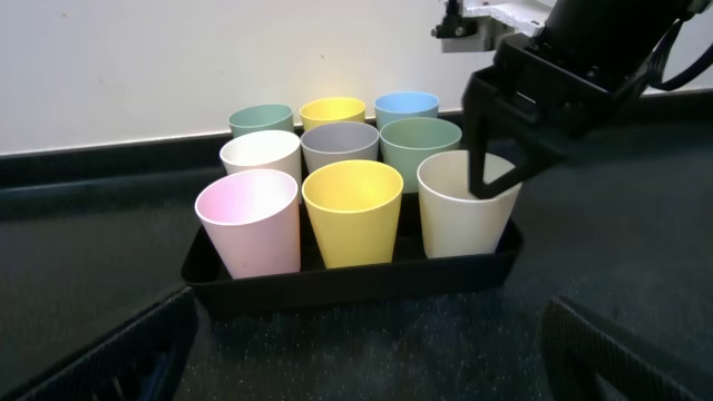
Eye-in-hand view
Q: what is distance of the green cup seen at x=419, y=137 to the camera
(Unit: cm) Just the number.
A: 37.9
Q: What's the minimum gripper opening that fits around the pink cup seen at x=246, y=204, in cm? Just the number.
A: 6.3
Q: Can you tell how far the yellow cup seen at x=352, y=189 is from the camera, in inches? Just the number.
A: 11.7
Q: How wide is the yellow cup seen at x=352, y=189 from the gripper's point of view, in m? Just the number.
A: 0.062
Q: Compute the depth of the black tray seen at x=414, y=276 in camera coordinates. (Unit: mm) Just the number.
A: 271
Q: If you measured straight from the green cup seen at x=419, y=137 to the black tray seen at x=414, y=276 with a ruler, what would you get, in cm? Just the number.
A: 16.6
